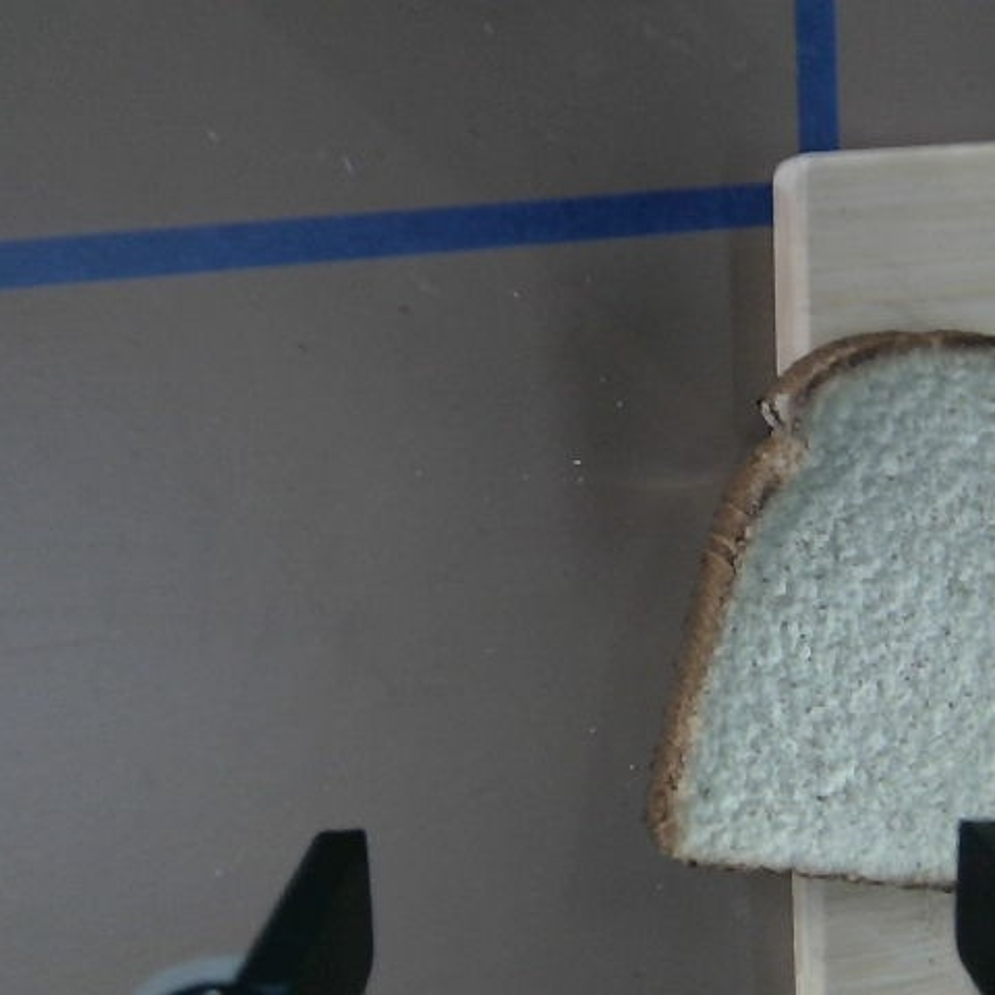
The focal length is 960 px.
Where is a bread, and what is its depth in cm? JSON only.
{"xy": [923, 560], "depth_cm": 22.5}
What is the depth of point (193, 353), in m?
0.212
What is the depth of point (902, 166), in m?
0.221
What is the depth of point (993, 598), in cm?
23.0
